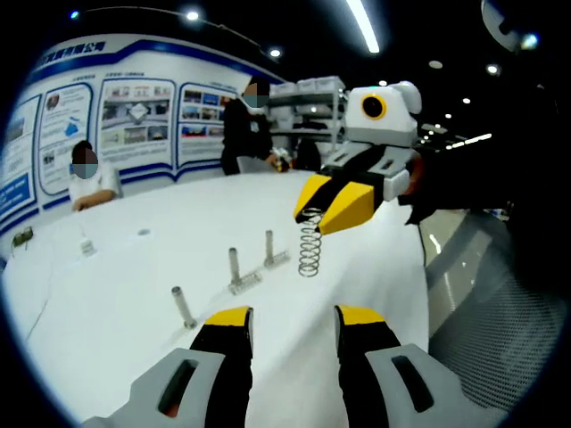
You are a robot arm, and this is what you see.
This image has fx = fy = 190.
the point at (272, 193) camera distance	80.1 centimetres
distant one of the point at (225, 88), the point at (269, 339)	the point at (225, 88)
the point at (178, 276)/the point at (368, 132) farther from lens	the point at (178, 276)
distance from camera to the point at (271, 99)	252.5 centimetres
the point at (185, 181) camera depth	208.5 centimetres
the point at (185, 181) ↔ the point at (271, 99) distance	178.6 centimetres
